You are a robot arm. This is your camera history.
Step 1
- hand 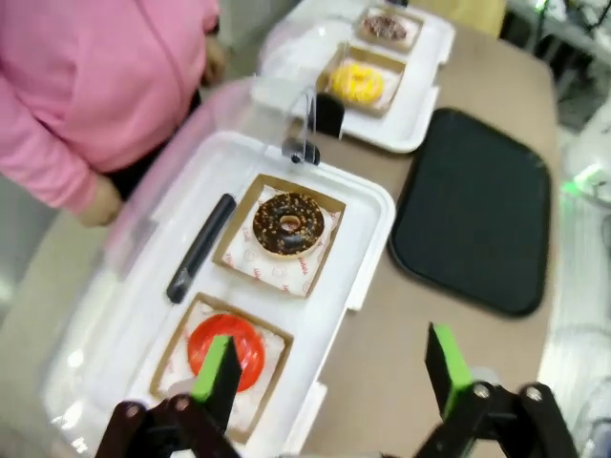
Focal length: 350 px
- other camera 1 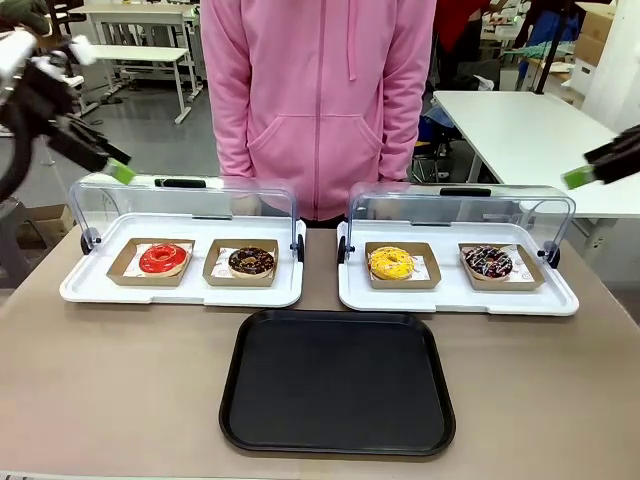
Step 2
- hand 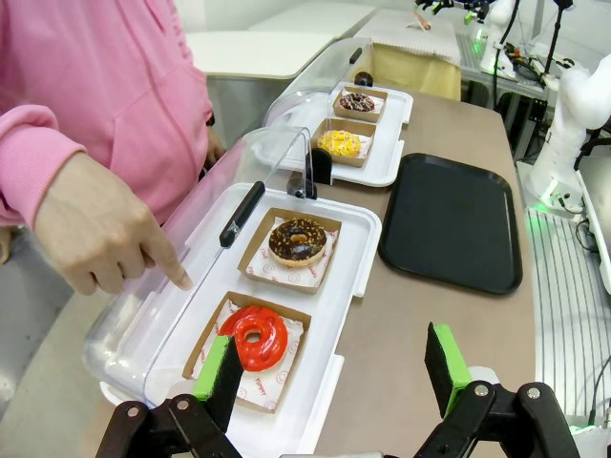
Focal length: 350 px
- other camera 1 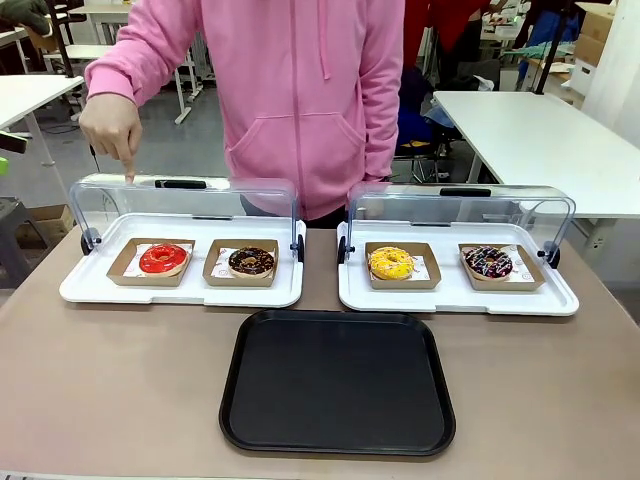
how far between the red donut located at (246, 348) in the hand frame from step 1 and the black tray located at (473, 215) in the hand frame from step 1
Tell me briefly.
roughly 38.3 cm
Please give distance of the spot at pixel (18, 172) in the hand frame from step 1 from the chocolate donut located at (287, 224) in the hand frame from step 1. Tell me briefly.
Looks like 40.5 cm.
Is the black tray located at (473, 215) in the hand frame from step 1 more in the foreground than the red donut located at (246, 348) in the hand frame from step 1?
No.
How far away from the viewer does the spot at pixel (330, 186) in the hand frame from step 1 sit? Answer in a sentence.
Its depth is about 48.9 cm.
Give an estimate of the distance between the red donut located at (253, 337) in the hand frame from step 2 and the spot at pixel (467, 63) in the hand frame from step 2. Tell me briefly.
185.1 cm
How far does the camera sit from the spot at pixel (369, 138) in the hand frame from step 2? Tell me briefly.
About 79.6 cm from the camera.
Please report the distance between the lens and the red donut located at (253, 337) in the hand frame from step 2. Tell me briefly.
45.7 cm, roughly.
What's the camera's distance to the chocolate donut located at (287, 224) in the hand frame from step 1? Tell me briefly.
45.5 cm, roughly.
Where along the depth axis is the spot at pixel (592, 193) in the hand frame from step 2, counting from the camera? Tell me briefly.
About 76.6 cm.
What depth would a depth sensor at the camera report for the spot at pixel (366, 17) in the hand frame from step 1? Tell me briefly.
65.8 cm, roughly.
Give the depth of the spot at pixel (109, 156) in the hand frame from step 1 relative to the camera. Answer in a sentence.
I'd estimate 49.1 cm.
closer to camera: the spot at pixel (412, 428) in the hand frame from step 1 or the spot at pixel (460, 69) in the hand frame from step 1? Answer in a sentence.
The spot at pixel (412, 428) in the hand frame from step 1 is the nearer one.
